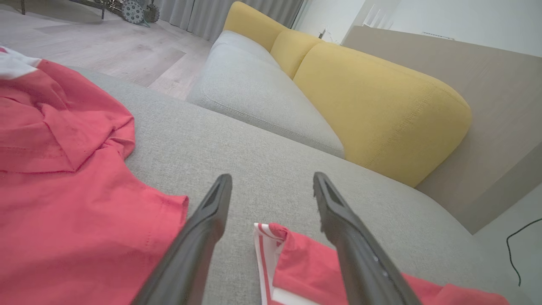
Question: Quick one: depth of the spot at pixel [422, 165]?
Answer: 0.762 m

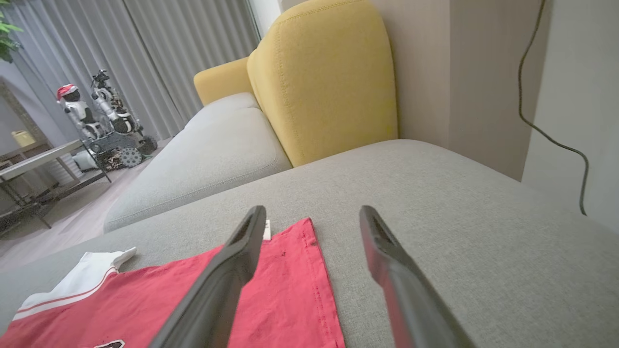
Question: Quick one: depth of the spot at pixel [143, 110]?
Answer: 3.202 m

